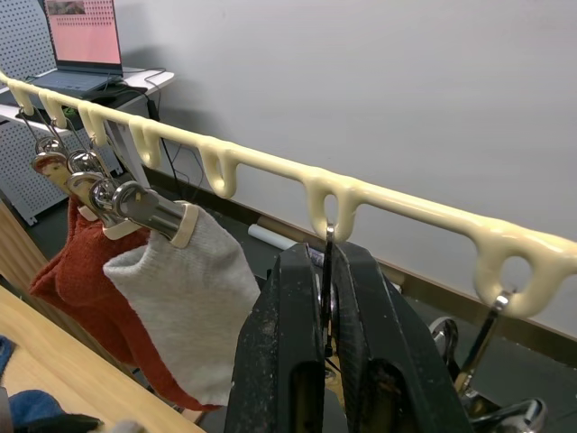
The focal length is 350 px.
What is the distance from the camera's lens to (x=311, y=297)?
7.2cm

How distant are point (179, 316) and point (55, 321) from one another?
1.072 feet

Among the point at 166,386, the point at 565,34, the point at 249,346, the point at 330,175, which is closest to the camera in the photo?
the point at 249,346

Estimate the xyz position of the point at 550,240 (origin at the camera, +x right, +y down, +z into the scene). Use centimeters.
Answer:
(6.1, 0.6, 8.0)

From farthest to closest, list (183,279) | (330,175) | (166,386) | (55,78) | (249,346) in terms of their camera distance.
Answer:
(55,78), (166,386), (183,279), (330,175), (249,346)

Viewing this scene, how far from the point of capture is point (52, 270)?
20.1cm

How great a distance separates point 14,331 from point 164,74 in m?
0.902

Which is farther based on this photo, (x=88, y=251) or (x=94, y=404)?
(x=94, y=404)

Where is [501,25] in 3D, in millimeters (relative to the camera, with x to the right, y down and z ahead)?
(377, -331, 608)

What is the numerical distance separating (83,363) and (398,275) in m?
0.925

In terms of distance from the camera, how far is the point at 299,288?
0.245 feet

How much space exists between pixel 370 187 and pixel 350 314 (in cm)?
3.9

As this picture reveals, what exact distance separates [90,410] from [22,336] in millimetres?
144

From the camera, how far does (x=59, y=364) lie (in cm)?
34.0

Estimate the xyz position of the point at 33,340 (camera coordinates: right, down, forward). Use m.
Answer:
(-0.267, 0.133, 0.368)

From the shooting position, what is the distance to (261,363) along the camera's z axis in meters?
0.061

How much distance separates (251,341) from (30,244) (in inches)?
19.44

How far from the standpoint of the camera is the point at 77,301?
20.1 cm

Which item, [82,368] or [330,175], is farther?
[82,368]

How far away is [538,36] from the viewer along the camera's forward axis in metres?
0.587

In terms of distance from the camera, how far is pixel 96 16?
1.070 metres

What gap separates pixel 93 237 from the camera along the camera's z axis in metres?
0.189

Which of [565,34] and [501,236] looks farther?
[565,34]
